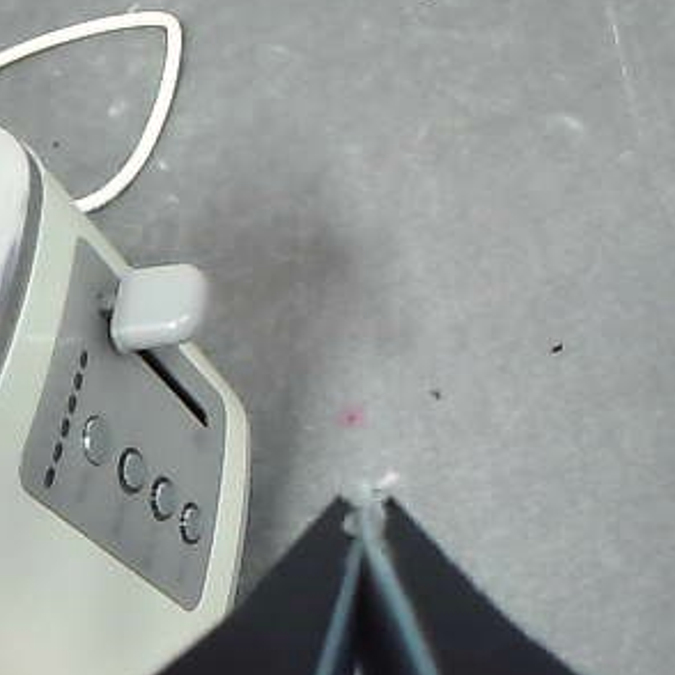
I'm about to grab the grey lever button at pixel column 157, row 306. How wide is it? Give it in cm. Approximately 2.9 cm.
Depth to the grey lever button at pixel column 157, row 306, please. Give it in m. Estimated at 0.314 m.
